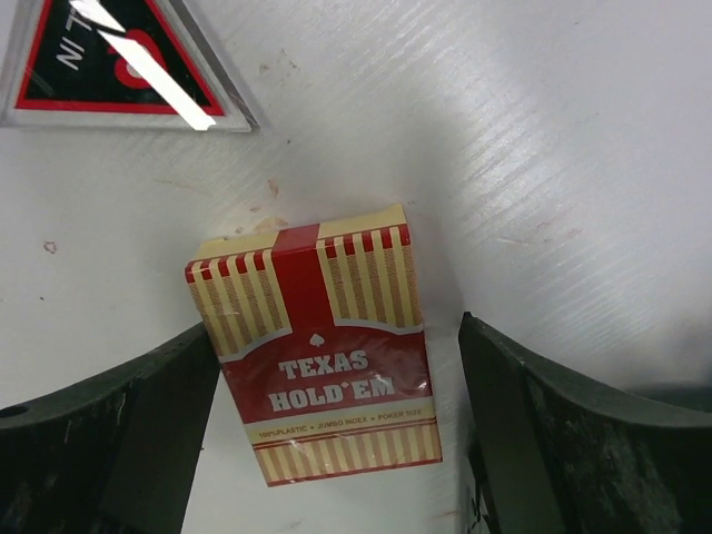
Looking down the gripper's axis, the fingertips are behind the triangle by 3 centimeters.
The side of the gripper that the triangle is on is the left.
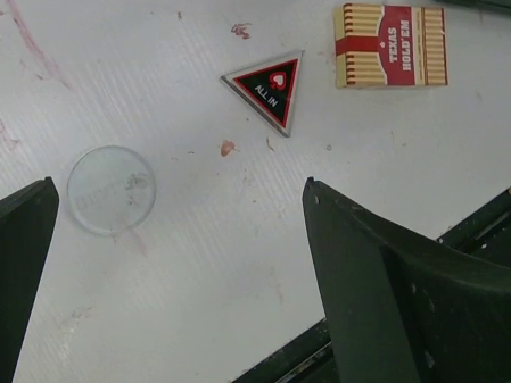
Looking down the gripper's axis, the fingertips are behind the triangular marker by 17 centimeters.
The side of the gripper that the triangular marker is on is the right.
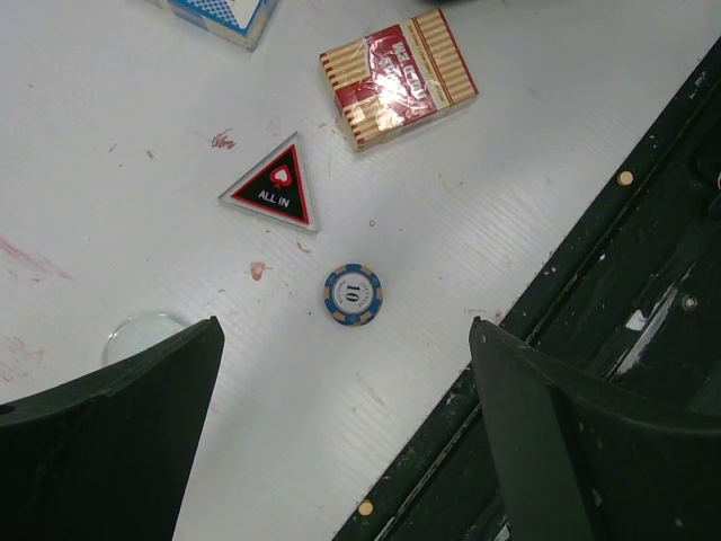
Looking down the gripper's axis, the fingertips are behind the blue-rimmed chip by 11 centimeters.
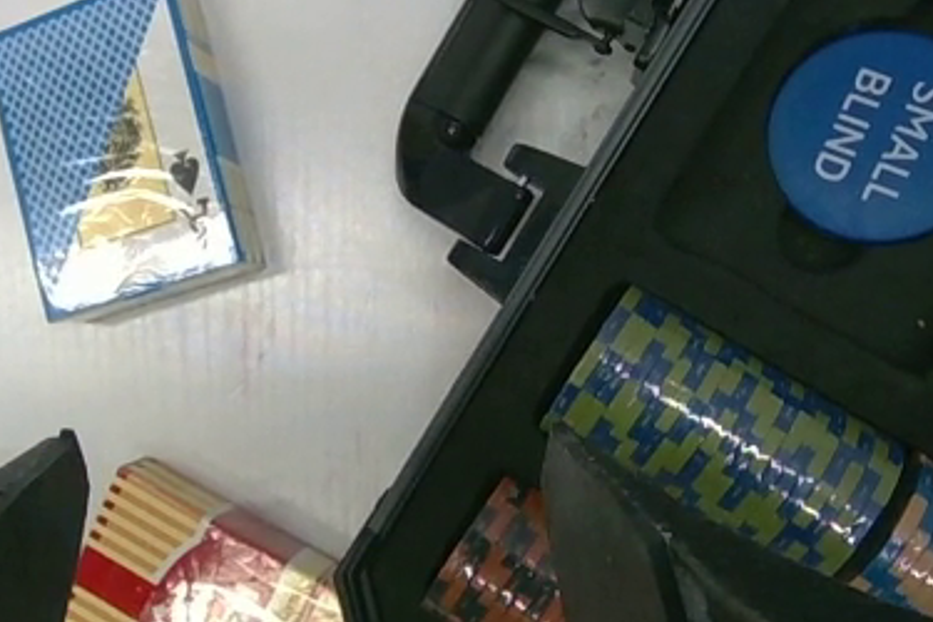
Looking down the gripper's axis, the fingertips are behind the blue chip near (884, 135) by 10 centimeters.
